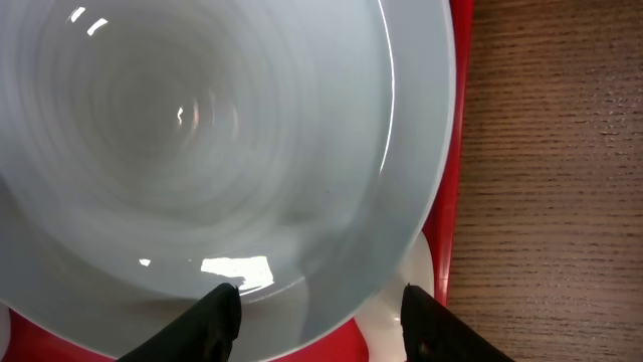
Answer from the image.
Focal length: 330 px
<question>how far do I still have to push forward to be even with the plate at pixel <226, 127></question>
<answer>Around 3.6 cm.</answer>
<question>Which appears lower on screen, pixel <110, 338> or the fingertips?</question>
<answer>Pixel <110, 338>.</answer>
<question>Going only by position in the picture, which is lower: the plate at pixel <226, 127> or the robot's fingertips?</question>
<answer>The robot's fingertips.</answer>
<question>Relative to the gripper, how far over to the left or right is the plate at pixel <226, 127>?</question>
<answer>3.1 cm left.</answer>
